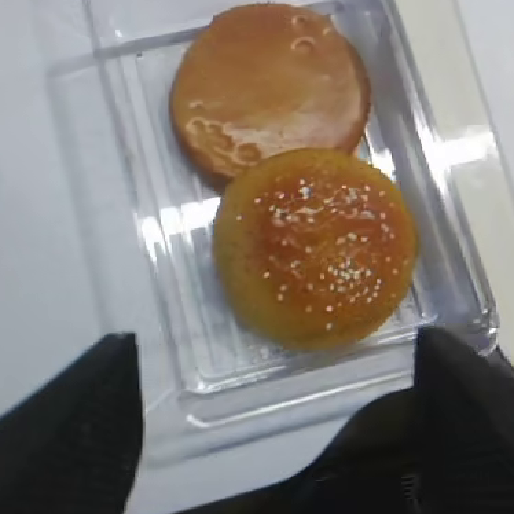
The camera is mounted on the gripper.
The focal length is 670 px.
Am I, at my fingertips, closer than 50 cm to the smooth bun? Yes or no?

yes

